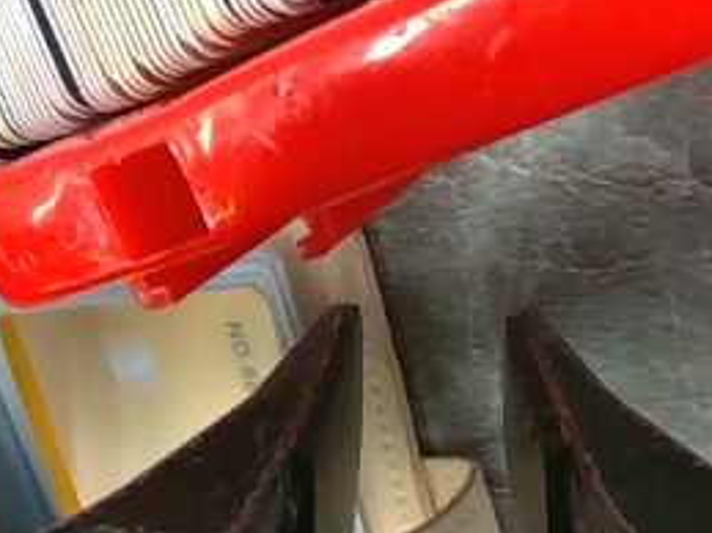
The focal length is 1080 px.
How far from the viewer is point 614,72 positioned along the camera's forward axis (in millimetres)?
57

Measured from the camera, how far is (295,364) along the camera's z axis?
4.89 inches

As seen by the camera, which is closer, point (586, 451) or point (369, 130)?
point (369, 130)

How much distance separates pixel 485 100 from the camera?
6.0 cm

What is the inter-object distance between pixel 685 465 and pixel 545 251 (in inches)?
2.32

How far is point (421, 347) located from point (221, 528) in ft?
0.270

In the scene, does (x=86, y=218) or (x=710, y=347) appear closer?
(x=86, y=218)

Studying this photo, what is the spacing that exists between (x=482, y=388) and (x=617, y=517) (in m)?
0.079

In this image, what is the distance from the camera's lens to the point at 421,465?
0.546 ft

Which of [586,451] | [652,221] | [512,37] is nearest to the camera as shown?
[512,37]

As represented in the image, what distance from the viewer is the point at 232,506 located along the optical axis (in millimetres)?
85

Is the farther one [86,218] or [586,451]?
[586,451]

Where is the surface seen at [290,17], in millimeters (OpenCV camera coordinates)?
(-6, -22, 94)

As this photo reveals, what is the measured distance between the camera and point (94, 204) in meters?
0.074

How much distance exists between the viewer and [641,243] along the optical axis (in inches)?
5.54

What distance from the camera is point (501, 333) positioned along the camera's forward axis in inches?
6.06

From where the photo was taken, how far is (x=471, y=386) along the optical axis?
159 millimetres

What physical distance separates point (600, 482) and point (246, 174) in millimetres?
40

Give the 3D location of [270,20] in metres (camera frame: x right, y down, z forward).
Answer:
(-0.007, -0.021, 0.091)

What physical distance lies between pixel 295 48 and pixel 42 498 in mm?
149

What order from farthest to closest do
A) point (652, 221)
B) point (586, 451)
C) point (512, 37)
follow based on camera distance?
point (652, 221), point (586, 451), point (512, 37)

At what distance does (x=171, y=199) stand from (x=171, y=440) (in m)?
0.112

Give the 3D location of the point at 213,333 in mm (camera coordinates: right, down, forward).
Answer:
(-21, 10, 167)
